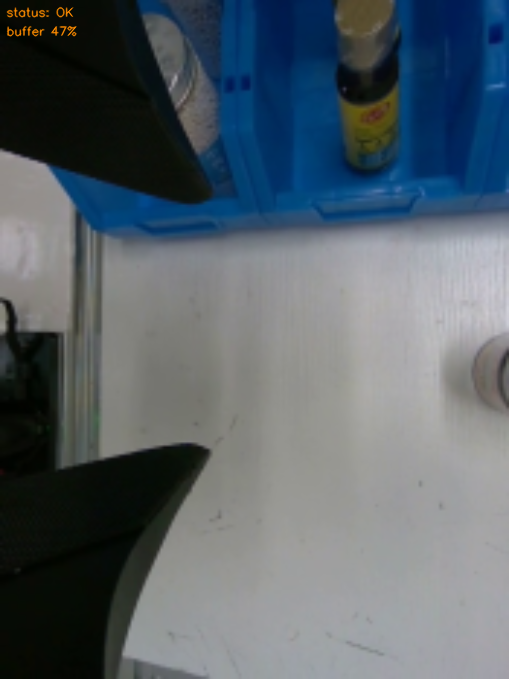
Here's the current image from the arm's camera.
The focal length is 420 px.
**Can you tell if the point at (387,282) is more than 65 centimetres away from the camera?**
No

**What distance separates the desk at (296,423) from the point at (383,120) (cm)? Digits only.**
23.7

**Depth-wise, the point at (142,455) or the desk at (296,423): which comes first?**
point at (142,455)

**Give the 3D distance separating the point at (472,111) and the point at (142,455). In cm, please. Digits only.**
26.4

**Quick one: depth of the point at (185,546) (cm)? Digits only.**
38.3

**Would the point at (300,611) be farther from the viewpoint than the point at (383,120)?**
Yes

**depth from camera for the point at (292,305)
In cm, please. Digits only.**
36.1

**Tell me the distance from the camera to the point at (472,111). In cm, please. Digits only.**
24.3

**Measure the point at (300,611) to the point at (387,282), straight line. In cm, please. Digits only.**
28.7

